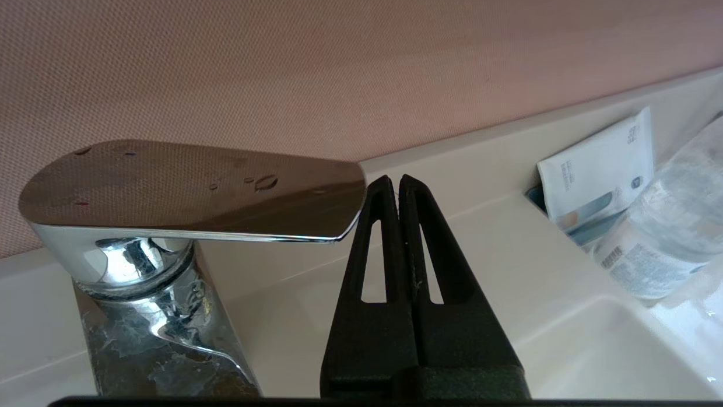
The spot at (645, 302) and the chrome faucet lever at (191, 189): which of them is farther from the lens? The spot at (645, 302).
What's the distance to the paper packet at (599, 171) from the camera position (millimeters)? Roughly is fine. 344 millimetres.
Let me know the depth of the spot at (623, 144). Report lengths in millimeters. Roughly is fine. 345 millimetres.
